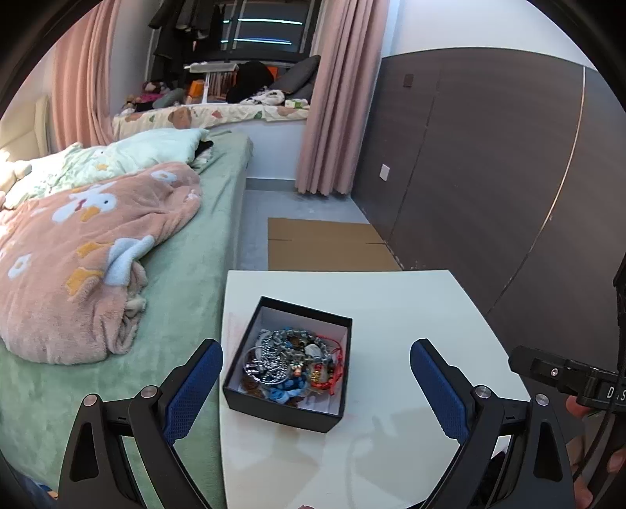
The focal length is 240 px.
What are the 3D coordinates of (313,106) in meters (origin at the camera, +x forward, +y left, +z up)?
(1.277, 0.009, 1.061)

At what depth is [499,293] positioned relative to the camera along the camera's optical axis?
629 mm

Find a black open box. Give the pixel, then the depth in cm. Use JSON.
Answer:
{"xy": [281, 411], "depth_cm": 18.1}

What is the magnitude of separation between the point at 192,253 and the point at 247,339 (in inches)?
9.65

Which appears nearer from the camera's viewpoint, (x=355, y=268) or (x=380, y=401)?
(x=380, y=401)

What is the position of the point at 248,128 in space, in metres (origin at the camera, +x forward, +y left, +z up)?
(1.391, 0.457, 0.985)

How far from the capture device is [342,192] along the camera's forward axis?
175.0 cm

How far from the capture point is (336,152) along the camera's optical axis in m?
1.486

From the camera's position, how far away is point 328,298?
35.9 centimetres

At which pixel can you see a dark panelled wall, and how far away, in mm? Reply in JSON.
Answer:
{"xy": [489, 176], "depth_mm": 639}

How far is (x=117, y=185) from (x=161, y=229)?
18.0 centimetres

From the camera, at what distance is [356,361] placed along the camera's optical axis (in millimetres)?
283

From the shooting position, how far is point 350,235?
4.577ft

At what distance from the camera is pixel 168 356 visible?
0.776 feet

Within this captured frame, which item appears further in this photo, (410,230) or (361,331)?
(410,230)

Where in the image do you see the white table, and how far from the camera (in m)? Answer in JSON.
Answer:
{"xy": [411, 313], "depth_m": 0.360}

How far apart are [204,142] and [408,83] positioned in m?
1.132

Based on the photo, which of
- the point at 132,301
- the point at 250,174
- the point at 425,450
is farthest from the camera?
the point at 250,174

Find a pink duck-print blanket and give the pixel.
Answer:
(78, 254)

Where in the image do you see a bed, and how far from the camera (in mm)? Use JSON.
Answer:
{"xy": [187, 282], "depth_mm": 335}

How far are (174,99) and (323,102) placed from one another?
4.508 ft

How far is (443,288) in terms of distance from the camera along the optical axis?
1.375ft
